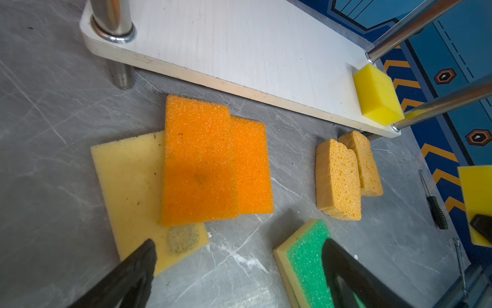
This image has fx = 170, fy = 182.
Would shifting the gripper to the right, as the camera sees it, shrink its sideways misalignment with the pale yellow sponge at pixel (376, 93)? Yes
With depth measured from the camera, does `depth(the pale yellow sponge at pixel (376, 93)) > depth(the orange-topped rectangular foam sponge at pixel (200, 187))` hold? Yes
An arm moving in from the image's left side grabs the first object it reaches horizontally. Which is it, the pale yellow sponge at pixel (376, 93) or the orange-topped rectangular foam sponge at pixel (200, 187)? The orange-topped rectangular foam sponge
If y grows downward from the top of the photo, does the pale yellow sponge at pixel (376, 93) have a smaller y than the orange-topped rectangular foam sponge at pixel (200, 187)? Yes
